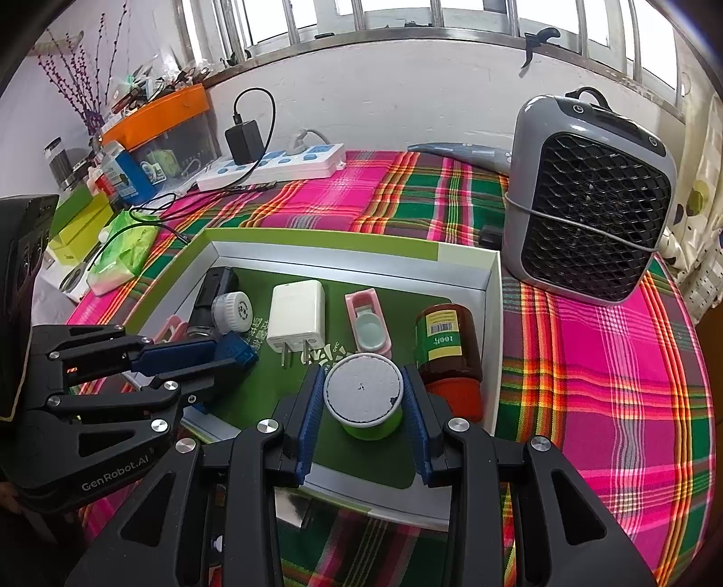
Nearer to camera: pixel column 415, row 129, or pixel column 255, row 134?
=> pixel column 255, row 134
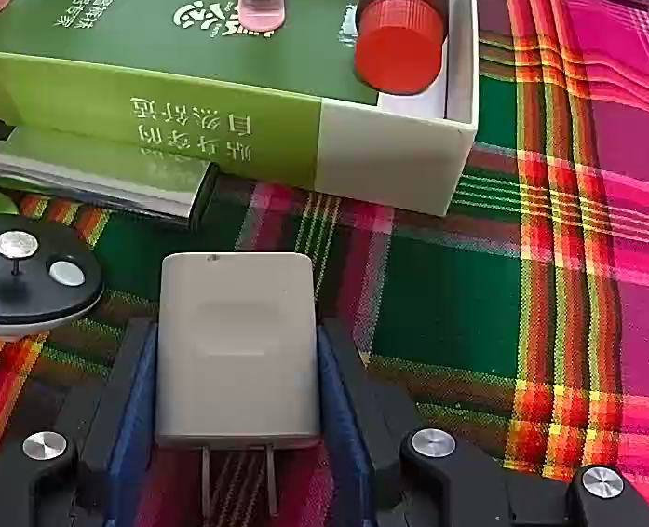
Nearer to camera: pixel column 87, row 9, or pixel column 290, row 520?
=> pixel column 290, row 520
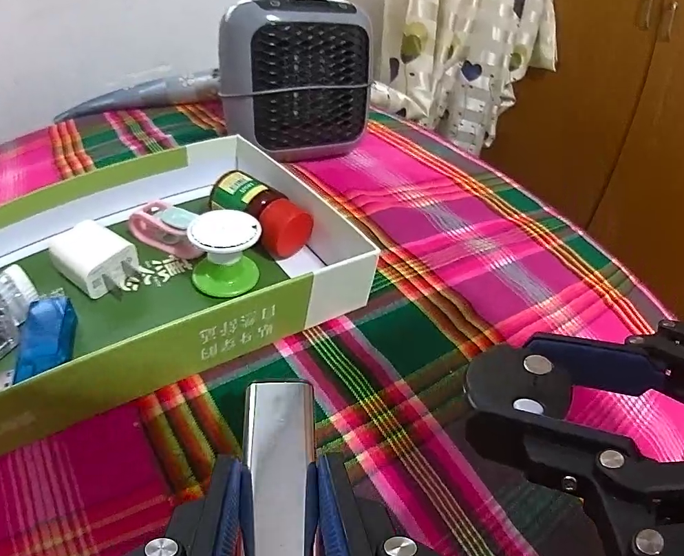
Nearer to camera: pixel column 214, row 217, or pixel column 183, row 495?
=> pixel column 183, row 495
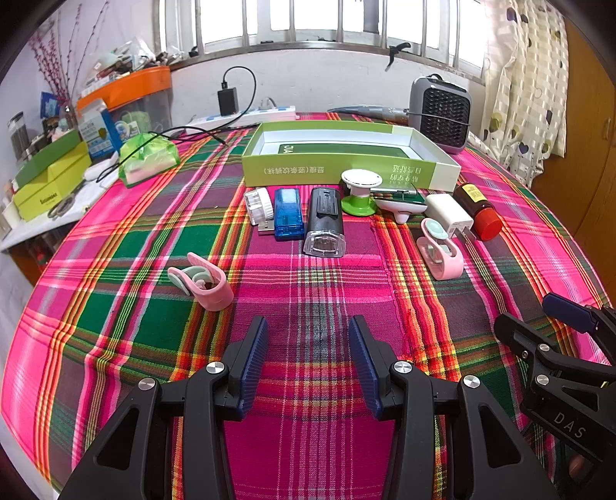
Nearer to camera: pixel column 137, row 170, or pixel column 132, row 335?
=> pixel column 132, row 335
